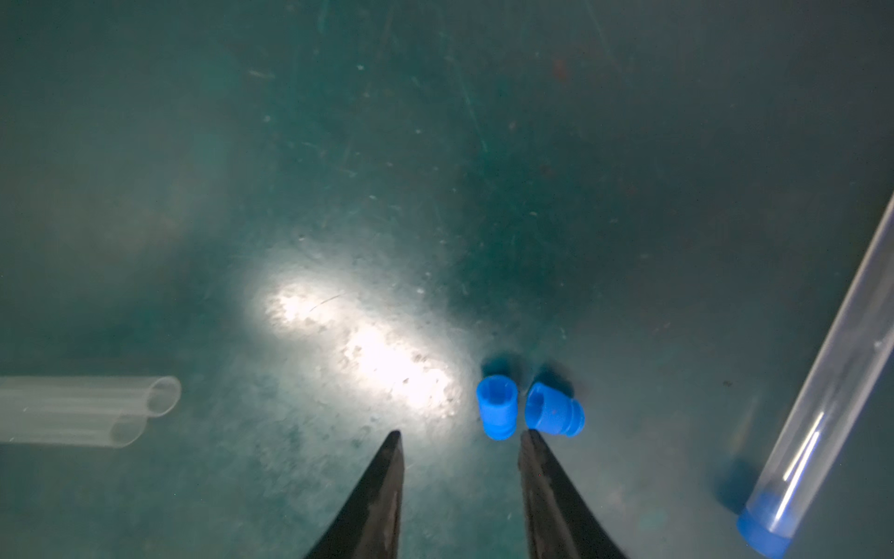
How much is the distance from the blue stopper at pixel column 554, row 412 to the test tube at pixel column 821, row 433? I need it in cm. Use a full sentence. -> The test tube at pixel column 821, row 433 lies at a distance from the blue stopper at pixel column 554, row 412 of about 10.8 cm.
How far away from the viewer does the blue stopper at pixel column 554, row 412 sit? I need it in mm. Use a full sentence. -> The blue stopper at pixel column 554, row 412 is at a depth of 121 mm.
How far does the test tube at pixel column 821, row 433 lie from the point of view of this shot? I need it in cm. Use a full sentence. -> The range from the camera to the test tube at pixel column 821, row 433 is 12.5 cm.
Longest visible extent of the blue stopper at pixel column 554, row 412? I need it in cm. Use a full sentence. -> The true length of the blue stopper at pixel column 554, row 412, not its pixel size, is 2.5 cm.
